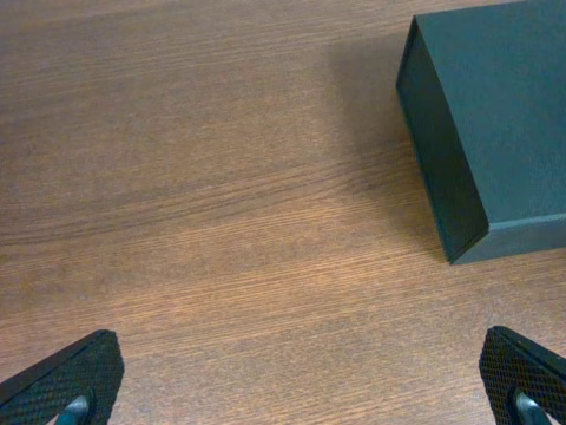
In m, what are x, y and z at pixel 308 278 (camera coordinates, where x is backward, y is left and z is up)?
(-0.306, -0.021, -0.052)

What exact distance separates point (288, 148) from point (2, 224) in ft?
0.86

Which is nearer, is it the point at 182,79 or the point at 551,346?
the point at 551,346

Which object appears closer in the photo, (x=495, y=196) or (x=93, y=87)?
(x=495, y=196)

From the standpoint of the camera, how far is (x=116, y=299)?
31.4 cm

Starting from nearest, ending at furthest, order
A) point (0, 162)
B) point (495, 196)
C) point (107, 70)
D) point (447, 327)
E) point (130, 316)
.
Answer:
point (495, 196) → point (447, 327) → point (130, 316) → point (0, 162) → point (107, 70)

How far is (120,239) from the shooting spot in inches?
13.10

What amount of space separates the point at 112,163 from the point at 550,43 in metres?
0.38

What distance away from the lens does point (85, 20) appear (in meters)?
0.44

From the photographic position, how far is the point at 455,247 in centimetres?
28.1

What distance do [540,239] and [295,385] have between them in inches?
8.02

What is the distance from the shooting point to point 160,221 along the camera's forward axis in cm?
33.6

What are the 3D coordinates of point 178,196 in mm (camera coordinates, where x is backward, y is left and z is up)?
(-344, 92, 14)

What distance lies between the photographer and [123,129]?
1.234 ft

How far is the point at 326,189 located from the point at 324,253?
0.06m

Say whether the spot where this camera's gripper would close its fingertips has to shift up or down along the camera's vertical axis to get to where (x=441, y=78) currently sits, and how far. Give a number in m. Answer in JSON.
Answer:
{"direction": "up", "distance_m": 0.130}

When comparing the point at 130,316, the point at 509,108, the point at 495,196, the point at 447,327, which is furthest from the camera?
the point at 130,316

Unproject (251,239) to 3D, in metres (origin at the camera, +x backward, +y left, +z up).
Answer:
(-0.323, 0.026, -0.022)

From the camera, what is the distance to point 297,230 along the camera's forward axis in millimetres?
322

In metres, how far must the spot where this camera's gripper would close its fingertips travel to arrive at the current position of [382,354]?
0.21

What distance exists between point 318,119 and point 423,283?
17.6 centimetres

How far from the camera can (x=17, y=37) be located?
0.43 metres

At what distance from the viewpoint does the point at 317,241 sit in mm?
317

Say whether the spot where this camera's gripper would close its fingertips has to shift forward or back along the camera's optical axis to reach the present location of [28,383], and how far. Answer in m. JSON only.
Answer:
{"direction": "back", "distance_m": 0.026}

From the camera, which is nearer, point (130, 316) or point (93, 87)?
point (130, 316)

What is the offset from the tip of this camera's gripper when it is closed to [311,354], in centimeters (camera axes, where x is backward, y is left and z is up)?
(-19.0, -1.8, -7.2)

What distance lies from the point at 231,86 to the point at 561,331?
0.36 meters
